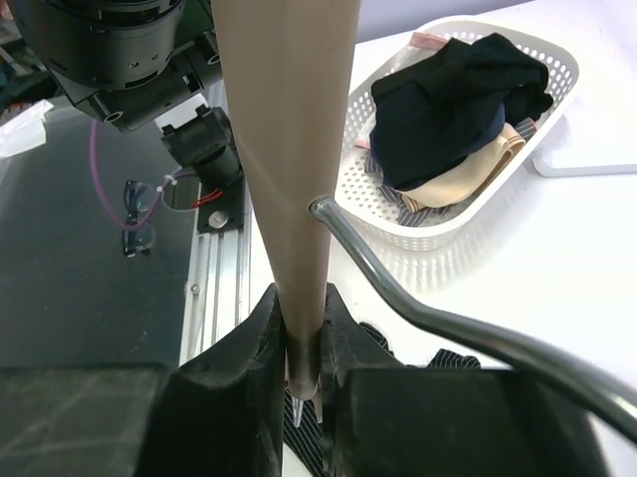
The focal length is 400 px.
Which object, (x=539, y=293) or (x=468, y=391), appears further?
(x=539, y=293)

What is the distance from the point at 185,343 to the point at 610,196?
0.546 metres

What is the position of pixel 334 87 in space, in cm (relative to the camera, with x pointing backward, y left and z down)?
(-7.0, -0.3, -2.7)

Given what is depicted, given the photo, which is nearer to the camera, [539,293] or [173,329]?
[539,293]

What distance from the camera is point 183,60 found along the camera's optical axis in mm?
188

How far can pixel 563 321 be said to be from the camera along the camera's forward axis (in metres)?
0.407

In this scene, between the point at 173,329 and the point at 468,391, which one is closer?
the point at 468,391

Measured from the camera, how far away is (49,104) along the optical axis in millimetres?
817

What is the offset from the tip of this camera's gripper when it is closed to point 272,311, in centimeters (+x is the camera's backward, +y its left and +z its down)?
(3.8, 0.8, 0.1)

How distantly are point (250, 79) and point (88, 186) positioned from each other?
0.724 metres

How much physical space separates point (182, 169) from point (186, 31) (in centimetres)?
49.8

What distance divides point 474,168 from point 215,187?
0.362 meters

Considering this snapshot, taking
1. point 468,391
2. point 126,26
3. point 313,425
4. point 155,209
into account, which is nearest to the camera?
point 468,391

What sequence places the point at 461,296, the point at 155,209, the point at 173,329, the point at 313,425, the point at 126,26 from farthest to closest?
1. the point at 155,209
2. the point at 173,329
3. the point at 461,296
4. the point at 313,425
5. the point at 126,26

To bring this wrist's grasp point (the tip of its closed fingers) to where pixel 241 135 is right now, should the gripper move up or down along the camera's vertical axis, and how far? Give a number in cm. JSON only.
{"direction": "up", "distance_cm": 4.1}

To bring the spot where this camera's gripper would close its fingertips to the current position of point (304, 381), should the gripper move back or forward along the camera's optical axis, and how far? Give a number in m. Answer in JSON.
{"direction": "back", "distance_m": 0.024}

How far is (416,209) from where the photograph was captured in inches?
18.77

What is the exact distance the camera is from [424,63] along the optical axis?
470mm

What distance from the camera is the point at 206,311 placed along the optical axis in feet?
1.667

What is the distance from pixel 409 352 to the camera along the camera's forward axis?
42.6cm

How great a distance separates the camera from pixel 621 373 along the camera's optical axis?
37.3 centimetres

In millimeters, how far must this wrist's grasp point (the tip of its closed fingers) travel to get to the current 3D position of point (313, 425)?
303

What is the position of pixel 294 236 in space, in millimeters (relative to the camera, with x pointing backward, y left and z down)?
(-91, 6, -1)

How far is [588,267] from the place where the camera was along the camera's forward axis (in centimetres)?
42.7

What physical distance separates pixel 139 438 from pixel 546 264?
1.604 feet

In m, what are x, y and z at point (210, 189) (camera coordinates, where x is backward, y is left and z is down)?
(-0.594, 0.166, -0.079)

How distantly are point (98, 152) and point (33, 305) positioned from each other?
29.4 centimetres
